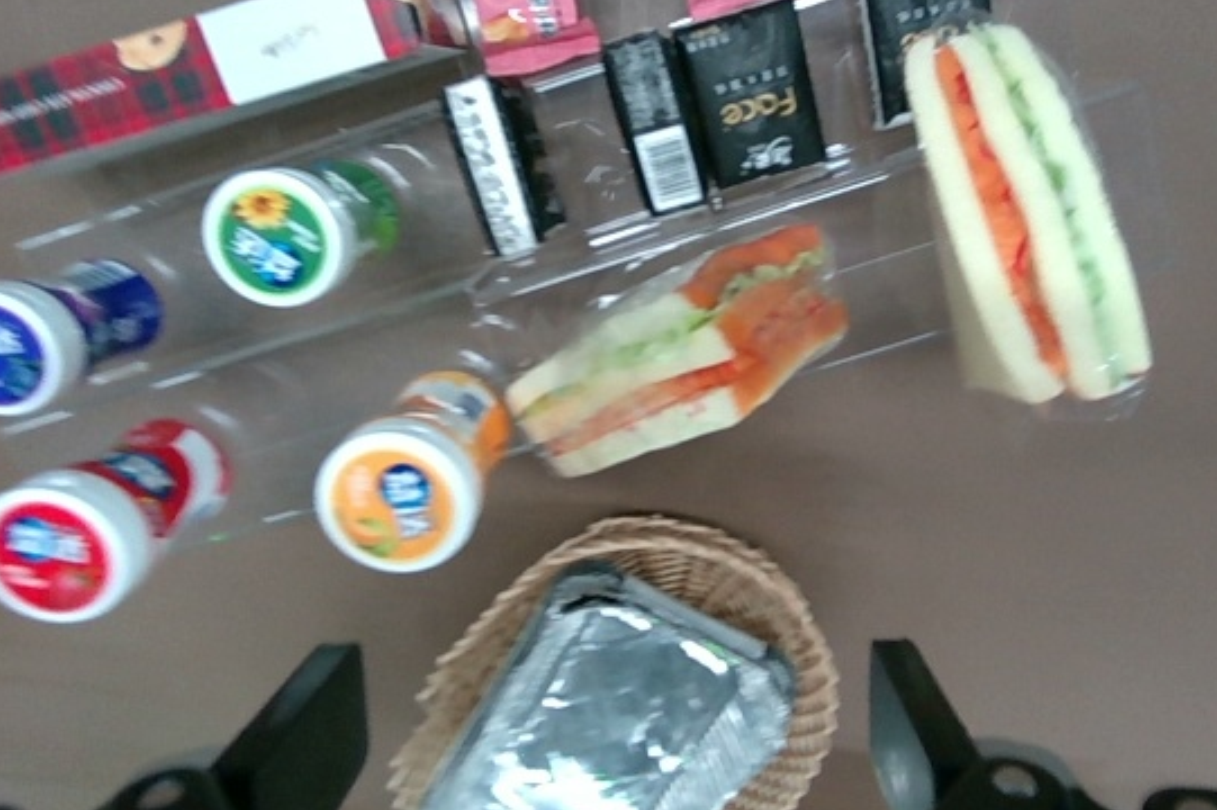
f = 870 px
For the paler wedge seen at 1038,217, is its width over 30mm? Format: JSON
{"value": true}

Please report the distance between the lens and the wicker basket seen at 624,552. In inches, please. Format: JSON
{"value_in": 20.0}

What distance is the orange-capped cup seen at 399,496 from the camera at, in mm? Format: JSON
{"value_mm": 304}

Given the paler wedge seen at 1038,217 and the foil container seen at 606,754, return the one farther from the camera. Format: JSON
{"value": "foil container"}

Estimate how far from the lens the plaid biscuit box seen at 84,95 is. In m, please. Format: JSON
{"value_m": 0.383}

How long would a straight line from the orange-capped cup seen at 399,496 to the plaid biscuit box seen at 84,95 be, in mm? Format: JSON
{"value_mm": 249}

